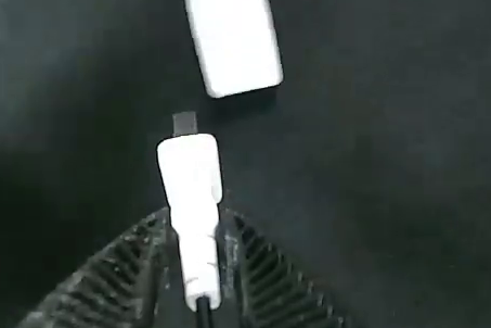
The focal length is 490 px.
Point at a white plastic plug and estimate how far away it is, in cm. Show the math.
Pixel: (227, 2)
Edge pixels: (192, 33), (271, 16)
Size in pixels = √((271 - 192)² + (33 - 16)²) = 81 px
True size ≈ 3.5 cm
Distance from the camera = focal length × true size / size in pixels = 490 × 3.5 / 81 = 21.2 cm
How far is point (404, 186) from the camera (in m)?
0.236
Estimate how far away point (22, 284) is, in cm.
24.6
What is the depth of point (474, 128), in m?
0.232
